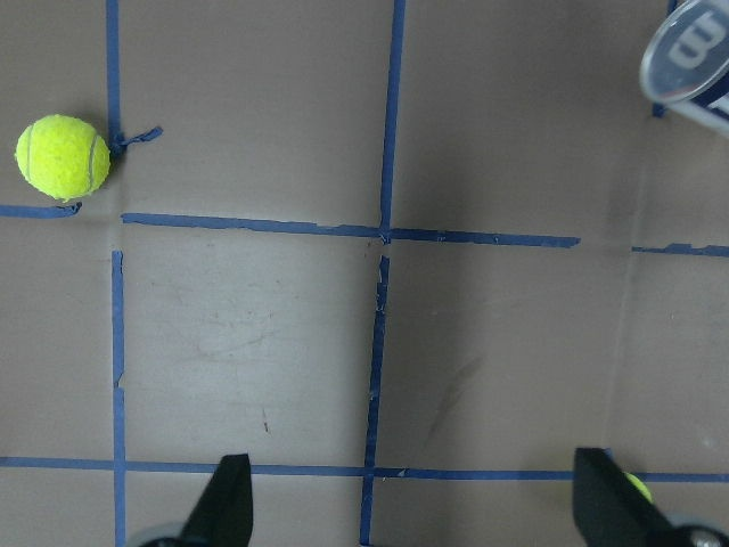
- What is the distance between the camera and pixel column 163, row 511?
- The camera is 20.4 inches from pixel column 163, row 511.
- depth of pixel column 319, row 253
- The camera is 19.0 inches from pixel column 319, row 253.
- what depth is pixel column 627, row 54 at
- Roughly 18.5 inches.
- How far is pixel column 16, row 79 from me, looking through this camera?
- The camera is 17.4 inches from pixel column 16, row 79.
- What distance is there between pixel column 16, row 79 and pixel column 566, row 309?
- Around 20.9 inches, point to point.
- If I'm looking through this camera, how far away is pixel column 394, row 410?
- Estimated at 20.3 inches.
